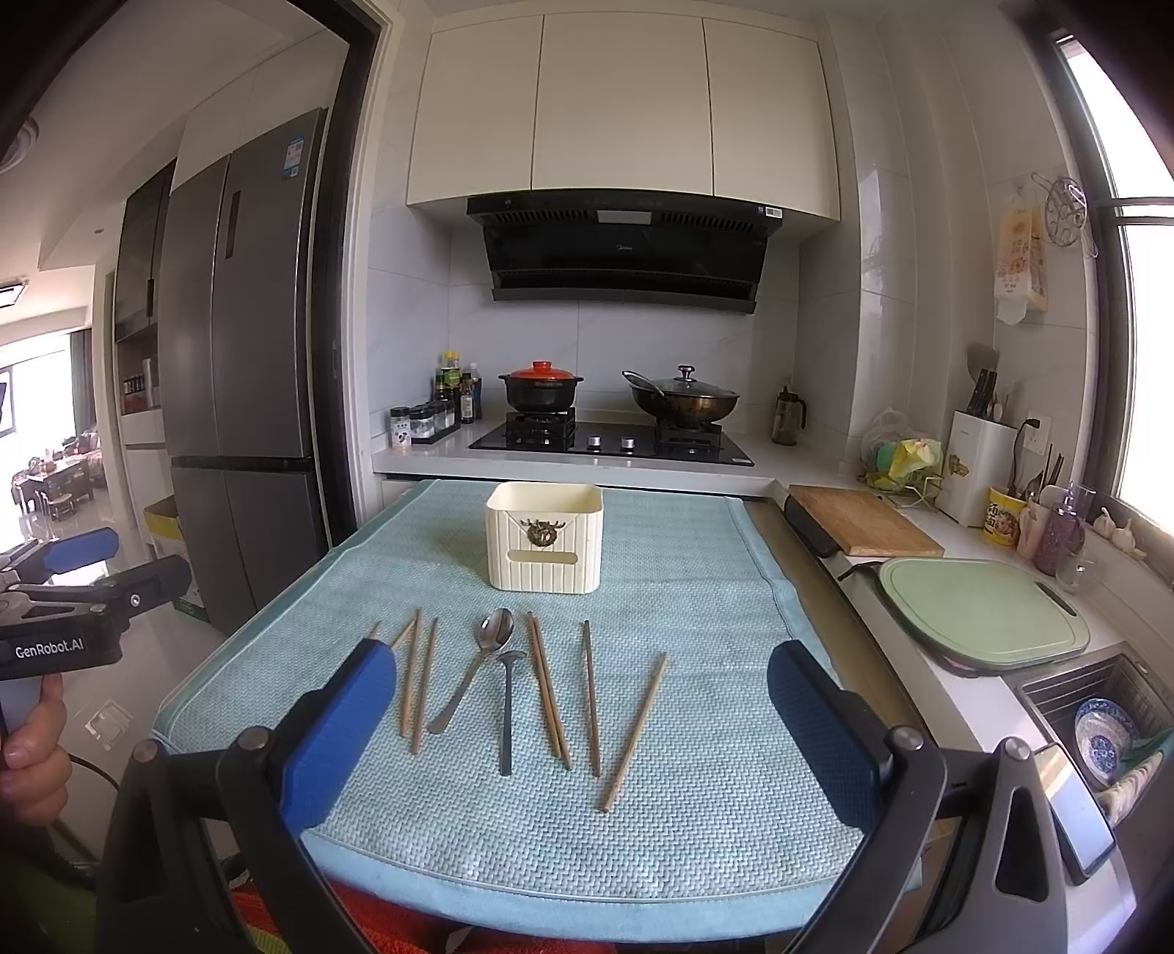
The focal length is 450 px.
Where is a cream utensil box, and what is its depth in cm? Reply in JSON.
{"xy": [544, 531], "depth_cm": 60.1}
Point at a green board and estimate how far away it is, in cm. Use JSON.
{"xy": [955, 614], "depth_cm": 42.2}
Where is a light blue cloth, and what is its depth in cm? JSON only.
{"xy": [719, 839], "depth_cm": 27.4}
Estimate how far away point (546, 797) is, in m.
0.322
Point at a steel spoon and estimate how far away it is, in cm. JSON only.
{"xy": [511, 657], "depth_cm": 47.6}
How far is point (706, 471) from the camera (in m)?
1.035
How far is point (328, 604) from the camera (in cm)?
56.7
